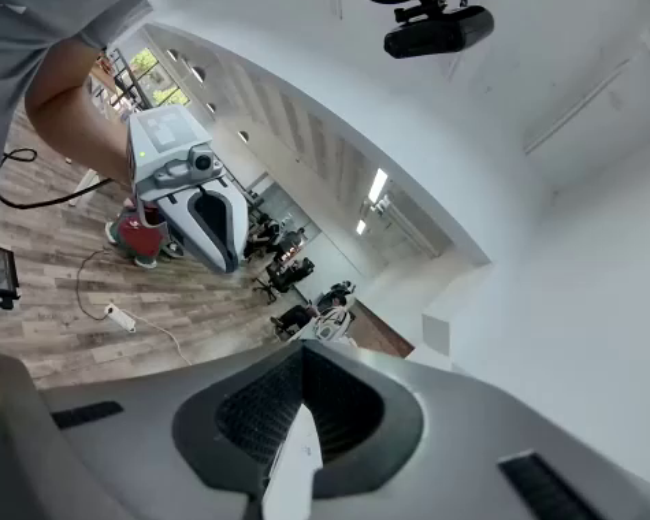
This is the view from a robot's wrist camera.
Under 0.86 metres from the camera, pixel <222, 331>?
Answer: No
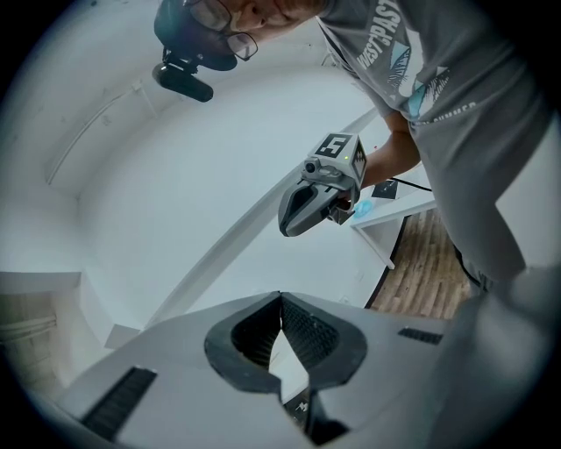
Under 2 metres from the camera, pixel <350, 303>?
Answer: Yes
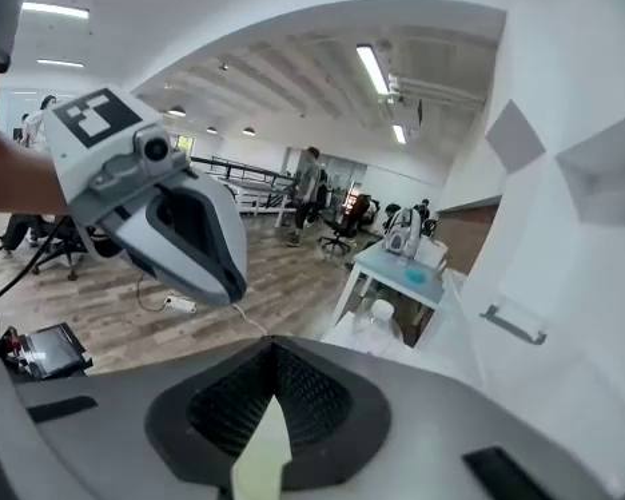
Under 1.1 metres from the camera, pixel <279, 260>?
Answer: No
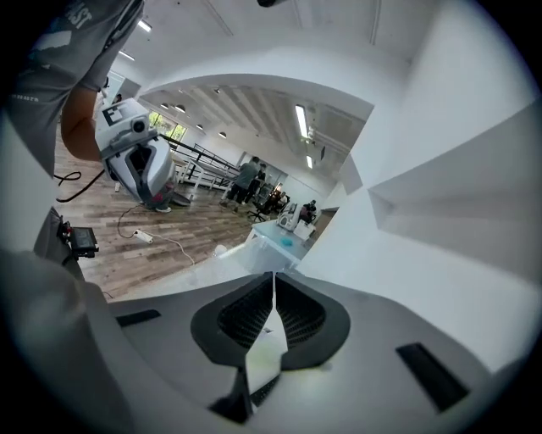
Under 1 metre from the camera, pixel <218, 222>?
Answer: No
